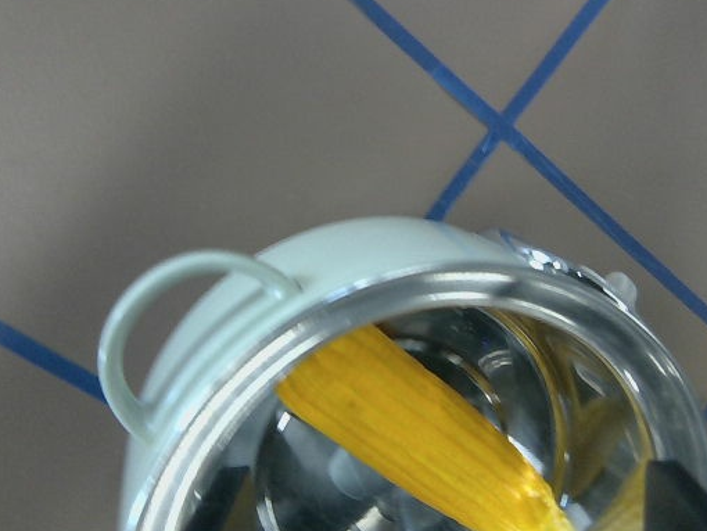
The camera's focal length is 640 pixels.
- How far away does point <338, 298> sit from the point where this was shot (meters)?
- about 0.214 meters
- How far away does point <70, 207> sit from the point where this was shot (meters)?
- about 0.317 meters
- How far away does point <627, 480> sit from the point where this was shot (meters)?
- about 0.284 meters
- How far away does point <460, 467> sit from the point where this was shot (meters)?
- about 0.282 meters
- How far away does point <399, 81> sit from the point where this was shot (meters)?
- about 0.342 meters
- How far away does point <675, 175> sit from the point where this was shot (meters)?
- about 0.392 meters
